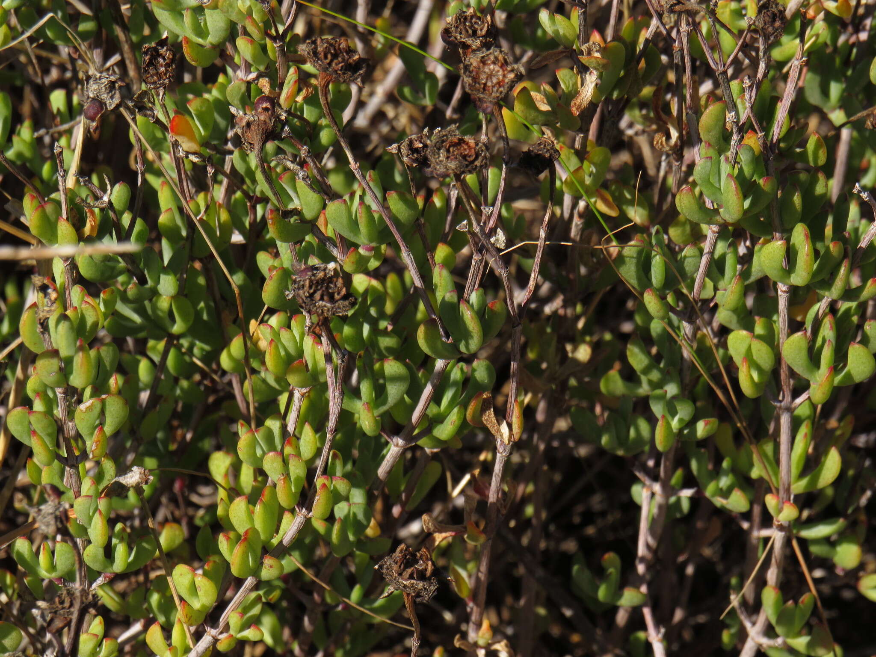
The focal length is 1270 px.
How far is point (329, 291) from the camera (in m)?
0.17
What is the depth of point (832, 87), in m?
0.23
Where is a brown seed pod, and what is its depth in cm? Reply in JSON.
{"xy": [335, 59], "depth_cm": 18.3}
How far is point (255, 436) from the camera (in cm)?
20.0
